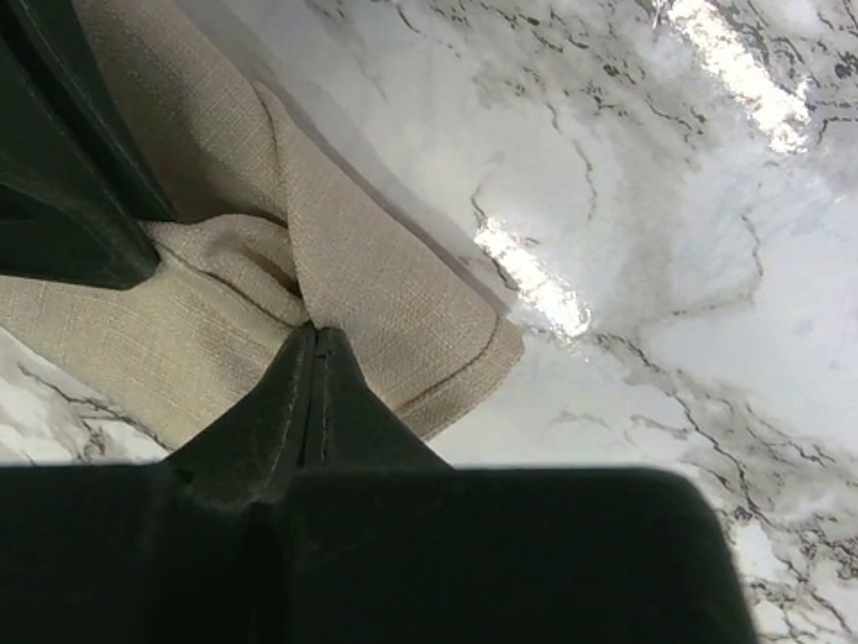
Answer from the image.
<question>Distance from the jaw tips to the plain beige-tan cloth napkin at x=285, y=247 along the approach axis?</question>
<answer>1.7 cm.</answer>
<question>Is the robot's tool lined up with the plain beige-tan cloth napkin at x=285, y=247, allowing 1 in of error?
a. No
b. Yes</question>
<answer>b.</answer>
